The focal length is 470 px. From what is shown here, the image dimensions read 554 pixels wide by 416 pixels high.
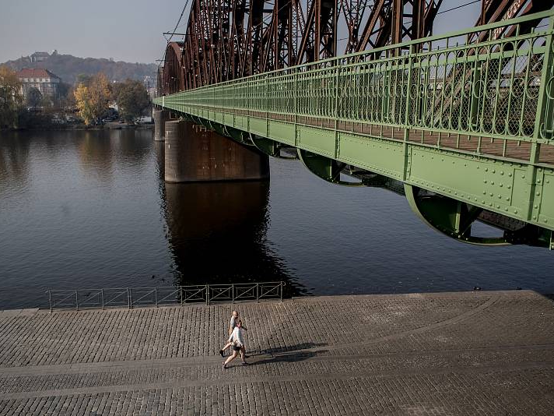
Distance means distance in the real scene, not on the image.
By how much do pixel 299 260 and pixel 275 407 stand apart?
18086mm

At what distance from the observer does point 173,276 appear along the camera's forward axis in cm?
2974

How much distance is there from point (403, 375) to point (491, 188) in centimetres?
941

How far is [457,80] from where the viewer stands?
9.94m

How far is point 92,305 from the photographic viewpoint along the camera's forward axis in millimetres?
24249

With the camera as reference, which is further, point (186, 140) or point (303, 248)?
point (186, 140)

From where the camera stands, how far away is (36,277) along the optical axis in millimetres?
28518

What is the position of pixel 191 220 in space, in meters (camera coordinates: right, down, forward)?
(-7.68, 1.16, 42.13)

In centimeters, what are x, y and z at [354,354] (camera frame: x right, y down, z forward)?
(274, 520, 1663)

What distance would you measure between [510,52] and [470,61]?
2.99 ft

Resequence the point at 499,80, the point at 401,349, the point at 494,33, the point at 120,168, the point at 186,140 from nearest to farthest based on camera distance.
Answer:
the point at 499,80 → the point at 494,33 → the point at 401,349 → the point at 186,140 → the point at 120,168

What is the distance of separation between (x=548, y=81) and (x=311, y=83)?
11.0 meters

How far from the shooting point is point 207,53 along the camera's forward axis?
70.4 m

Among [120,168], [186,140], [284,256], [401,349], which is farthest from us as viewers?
[120,168]

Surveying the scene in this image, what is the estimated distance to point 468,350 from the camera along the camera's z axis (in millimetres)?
17036

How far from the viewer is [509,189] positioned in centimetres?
766

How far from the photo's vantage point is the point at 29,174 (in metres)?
63.1

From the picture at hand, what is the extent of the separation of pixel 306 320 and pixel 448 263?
15.3 m

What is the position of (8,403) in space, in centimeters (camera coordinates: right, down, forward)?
(-795, 581, 1380)

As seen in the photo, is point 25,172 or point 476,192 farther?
point 25,172

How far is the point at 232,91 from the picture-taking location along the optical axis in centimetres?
3108

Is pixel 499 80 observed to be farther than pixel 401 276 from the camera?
No

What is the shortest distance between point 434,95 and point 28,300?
2412 cm
